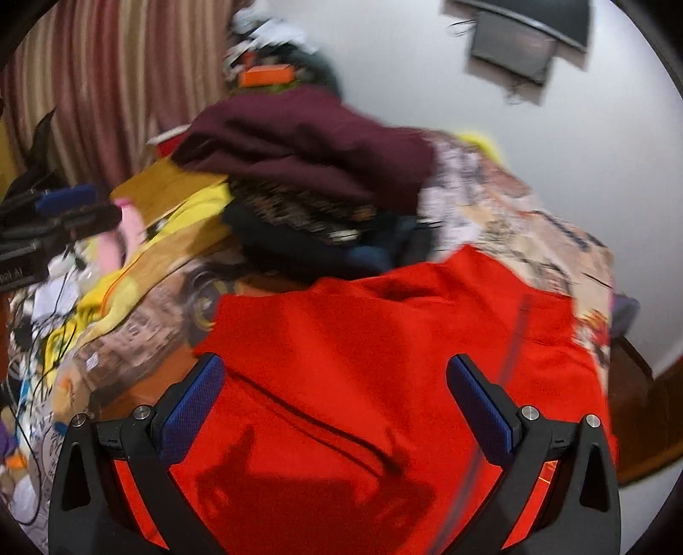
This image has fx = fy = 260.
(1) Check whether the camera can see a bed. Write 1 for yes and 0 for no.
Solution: 1
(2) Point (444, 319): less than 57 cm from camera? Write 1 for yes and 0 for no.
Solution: 1
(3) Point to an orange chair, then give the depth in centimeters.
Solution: I'd need a view that shows the orange chair, and this one doesn't.
